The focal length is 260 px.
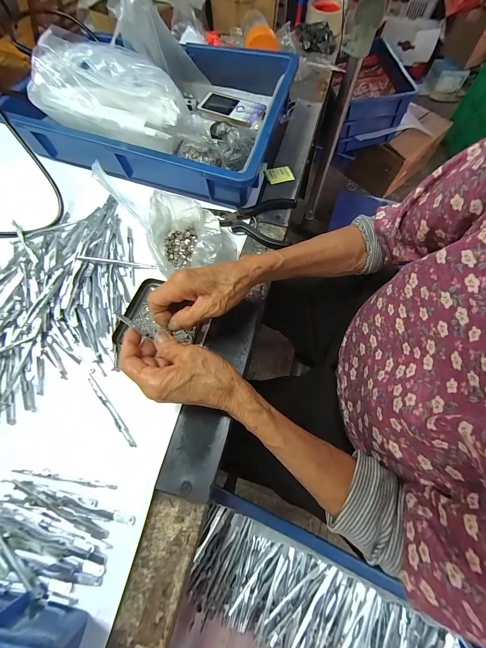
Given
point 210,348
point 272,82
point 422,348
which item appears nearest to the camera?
point 422,348

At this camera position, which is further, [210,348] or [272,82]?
[272,82]

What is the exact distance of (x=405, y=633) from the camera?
348 millimetres

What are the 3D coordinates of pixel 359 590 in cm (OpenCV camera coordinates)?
(15.4, 34.5, 37.6)

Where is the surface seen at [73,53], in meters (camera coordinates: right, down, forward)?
(-0.230, -0.369, 0.331)

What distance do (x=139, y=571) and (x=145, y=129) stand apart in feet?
1.803

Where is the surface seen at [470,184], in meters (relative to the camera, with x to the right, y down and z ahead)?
(0.193, -0.119, 0.202)

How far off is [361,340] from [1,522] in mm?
401

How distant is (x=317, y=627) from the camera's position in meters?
0.349

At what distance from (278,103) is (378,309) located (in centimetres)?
33.8

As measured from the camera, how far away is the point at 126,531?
0.876 feet

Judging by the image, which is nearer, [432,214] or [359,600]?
[432,214]

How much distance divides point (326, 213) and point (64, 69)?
1374mm

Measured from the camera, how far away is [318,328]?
48.4cm

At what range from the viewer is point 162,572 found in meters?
0.261

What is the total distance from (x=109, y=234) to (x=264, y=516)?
44.7cm

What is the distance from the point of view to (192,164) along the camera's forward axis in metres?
0.345

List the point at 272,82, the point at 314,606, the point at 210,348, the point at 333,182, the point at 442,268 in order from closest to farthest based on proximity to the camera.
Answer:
the point at 442,268, the point at 210,348, the point at 314,606, the point at 272,82, the point at 333,182

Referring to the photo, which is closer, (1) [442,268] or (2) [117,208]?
(1) [442,268]

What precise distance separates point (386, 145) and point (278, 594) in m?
1.504

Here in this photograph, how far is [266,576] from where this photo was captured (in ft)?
1.230

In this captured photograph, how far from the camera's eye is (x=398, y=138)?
1075 millimetres

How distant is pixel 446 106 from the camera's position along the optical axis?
1.639m
